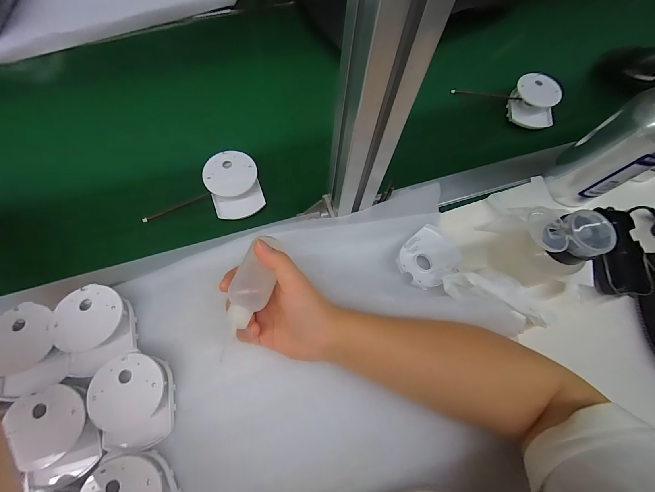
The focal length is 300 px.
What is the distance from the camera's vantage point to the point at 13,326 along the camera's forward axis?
0.29m

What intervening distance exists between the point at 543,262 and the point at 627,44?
49.5 cm

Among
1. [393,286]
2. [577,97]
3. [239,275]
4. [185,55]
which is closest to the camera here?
[239,275]

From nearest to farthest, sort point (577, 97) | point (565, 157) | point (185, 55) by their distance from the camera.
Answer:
point (565, 157) → point (577, 97) → point (185, 55)

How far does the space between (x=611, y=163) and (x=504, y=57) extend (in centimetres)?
39.9

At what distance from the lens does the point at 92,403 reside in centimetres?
26.6

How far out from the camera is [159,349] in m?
0.31

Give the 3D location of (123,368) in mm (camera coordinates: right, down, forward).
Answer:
(-189, 113, 276)

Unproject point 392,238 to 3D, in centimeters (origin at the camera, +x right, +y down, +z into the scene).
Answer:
(7.6, -0.8, 35.1)

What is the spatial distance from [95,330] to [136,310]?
4.4cm

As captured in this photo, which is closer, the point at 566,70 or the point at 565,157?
the point at 565,157

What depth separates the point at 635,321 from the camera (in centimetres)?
35.8

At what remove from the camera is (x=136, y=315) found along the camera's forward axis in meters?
0.32

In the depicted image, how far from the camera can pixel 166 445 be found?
286mm

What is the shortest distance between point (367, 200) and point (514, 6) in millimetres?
592

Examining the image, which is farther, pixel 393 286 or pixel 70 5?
pixel 70 5

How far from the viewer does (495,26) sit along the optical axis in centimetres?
59.8

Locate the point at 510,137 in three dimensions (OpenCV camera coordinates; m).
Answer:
(0.304, -0.179, 0.493)

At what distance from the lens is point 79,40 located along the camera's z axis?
1.527 feet

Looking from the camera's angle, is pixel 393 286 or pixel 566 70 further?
pixel 566 70

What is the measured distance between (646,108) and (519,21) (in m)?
0.43

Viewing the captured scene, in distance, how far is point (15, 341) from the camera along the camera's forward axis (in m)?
0.28

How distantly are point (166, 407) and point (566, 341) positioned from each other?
1.635 ft
